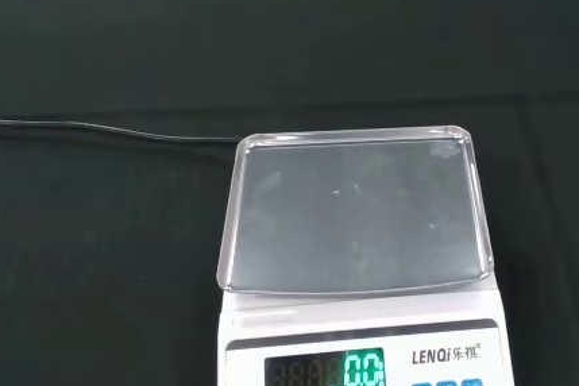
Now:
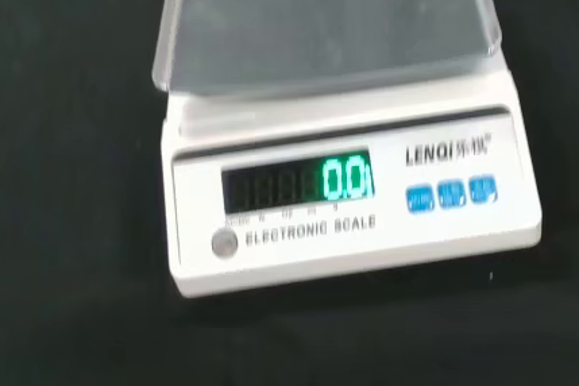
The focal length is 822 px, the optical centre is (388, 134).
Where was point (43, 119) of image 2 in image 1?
[112, 287]
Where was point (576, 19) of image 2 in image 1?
[557, 228]
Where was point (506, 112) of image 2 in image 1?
[494, 326]
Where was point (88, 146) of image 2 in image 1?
[149, 315]
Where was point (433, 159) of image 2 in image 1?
[434, 361]
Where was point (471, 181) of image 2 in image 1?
[463, 382]
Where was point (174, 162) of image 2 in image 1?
[227, 349]
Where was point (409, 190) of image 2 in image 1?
out of view
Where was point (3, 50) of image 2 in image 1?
[79, 218]
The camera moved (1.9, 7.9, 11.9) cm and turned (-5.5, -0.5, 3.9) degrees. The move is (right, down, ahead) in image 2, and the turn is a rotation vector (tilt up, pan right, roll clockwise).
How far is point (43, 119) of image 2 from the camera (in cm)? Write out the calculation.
Match in image 1: (112, 287)
Lens distortion: small
Corrected for the turn = (112, 287) rotated by (5.5, 0.5, -3.9) degrees = (132, 224)
Disparity in y = 224 − 119 = 105 px
Pixels from centre = 224 − 134 = 90 px
Depth = (focal length × move down − pixels from centre × move ahead) ÷ disparity = (822 × 7.9 − 90 × 11.9) ÷ 105 = (6493.8 − 1071) ÷ 105 = 5422.8 ÷ 105 = 51.6 cm
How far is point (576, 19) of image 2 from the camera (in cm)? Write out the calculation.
Match in image 1: (557, 228)
Lens distortion: small
Corrected for the turn = (557, 228) rotated by (5.5, 0.5, -3.9) degrees = (567, 137)
Disparity in y = 137 − 19 = 118 px
Pixels from centre = 137 − 134 = 3 px
Depth = (focal length × move down − pixels from centre × move ahead) ÷ disparity = (822 × 7.9 − 3 × 11.9) ÷ 118 = (6493.8 − 35.7) ÷ 118 = 6458.1 ÷ 118 = 54.7 cm
